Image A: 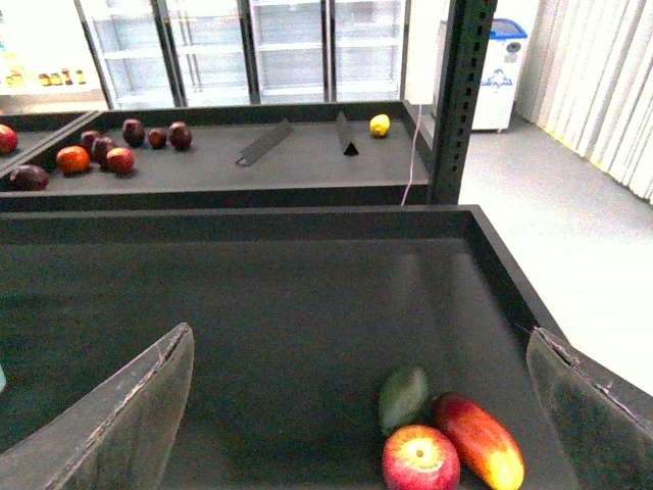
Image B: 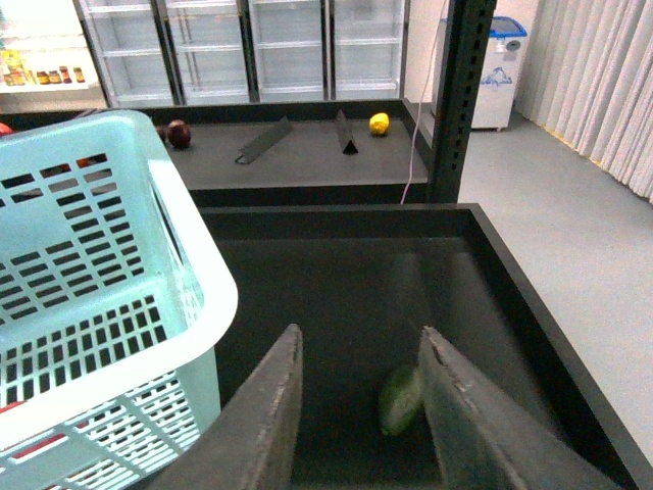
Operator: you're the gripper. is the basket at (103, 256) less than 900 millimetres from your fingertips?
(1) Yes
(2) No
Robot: 1
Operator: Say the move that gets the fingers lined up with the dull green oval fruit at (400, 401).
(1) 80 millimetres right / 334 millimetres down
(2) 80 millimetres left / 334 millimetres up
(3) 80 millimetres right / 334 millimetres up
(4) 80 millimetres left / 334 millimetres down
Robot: 1
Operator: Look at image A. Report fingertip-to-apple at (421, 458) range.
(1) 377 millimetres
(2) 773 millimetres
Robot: 1
